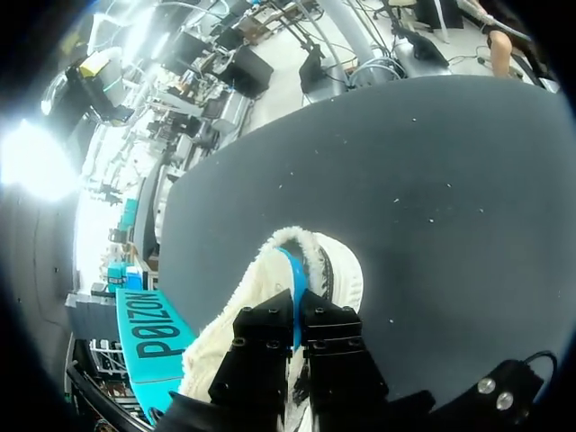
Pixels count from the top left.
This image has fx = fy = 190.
Input: In terms of distance from the camera, by what margin does pixel (410,169) exceed pixel (285,345), in meters? Digits only.
Output: 0.057
Input: Relative to the camera, is pixel (159,294) nearer than pixel (239,332)? (Y/N)
Output: N
Input: Out of pixel (348,100) and pixel (212,158), which one is the farther away?
Output: pixel (212,158)
